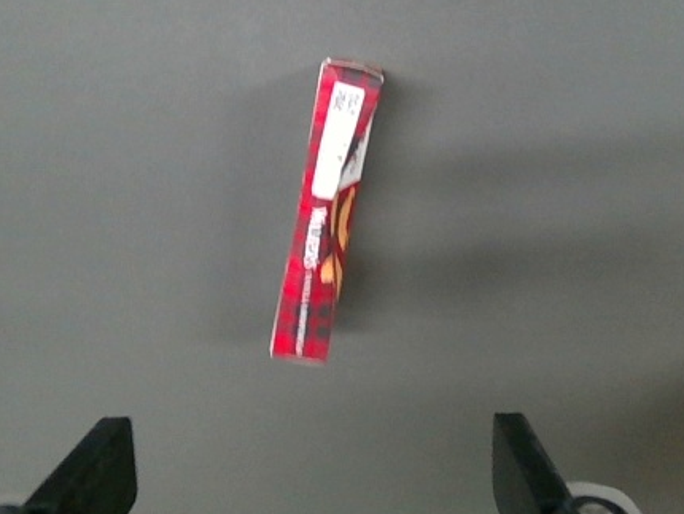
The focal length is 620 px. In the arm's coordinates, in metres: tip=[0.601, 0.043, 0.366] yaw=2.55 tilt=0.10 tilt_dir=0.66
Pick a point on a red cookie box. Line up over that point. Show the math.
Red cookie box: pixel (326, 209)
Going straight down, the gripper lands at: (348, 182)
Offset right in the picture ≈ -0.012 m
Offset up in the picture ≈ -0.005 m
Picture right, in the arm's axes = (cos(yaw), sin(yaw)) = (cos(2.55), sin(2.55)) = (-0.830, 0.558)
Picture up, in the arm's axes = (-sin(yaw), cos(yaw)) = (-0.558, -0.830)
Move = offset right * picture right + offset up * picture up = -0.012 * (-0.830, 0.558) + (-0.005) * (-0.558, -0.830) = (0.013, -0.003) m
Target = tip + move = (0.601, 0.043) + (0.013, -0.003) = (0.614, 0.040) m
Distance to move = sqrt(0.013^2 + (-0.003)^2) = 0.013 m
Already lined up (within 0.02 m)? 0.013 < 0.02, so yes
